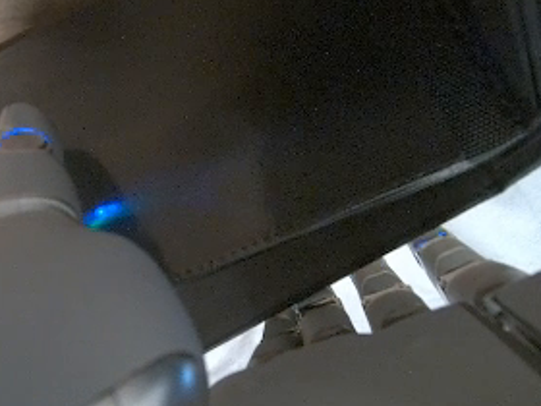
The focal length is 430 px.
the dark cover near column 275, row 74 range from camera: 13.5 centimetres
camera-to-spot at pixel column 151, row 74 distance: 13.3 centimetres
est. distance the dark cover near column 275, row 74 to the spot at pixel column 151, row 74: 3.9 centimetres
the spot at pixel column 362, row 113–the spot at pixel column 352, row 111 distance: 0.3 centimetres
